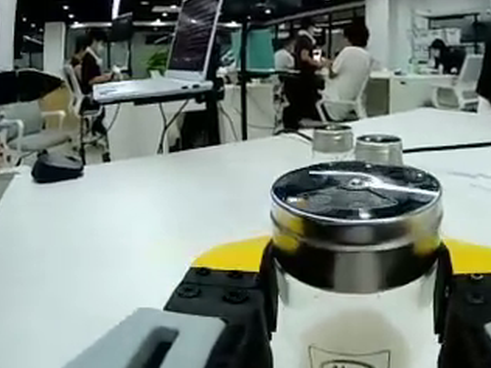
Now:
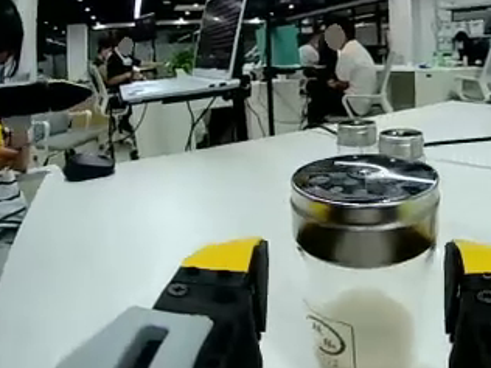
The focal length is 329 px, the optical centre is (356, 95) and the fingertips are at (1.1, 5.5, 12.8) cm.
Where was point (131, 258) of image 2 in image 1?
[103, 267]
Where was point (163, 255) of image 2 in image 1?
[135, 265]
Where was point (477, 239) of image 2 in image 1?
[466, 239]
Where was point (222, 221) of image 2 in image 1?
[197, 227]
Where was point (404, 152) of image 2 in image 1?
[382, 159]
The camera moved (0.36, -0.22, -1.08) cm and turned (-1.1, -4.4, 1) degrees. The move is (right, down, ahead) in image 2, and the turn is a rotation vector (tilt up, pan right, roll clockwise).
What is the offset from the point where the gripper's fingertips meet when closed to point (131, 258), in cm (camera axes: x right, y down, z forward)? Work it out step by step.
Match in image 1: (103, 267)
Lens distortion: too large to triangulate
Depth ≈ 21.4 cm
Right of the camera ≈ -20.1 cm
Down from the camera ≈ 14.6 cm
Offset = (right, down, depth) - fingertips = (-20.1, 14.6, 21.4) - (1.1, 5.5, 12.8) = (-21.2, 9.1, 8.6) cm
Would the fingertips close on that exact spot? no
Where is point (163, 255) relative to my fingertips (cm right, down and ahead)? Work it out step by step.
Match in image 1: (135, 265)
Lens distortion: too large to triangulate
Depth ≈ 22.9 cm
Right of the camera ≈ -17.1 cm
Down from the camera ≈ 14.2 cm
Offset = (right, down, depth) - fingertips = (-17.1, 14.2, 22.9) - (1.1, 5.5, 12.8) = (-18.2, 8.7, 10.1) cm
Would the fingertips close on that exact spot? no
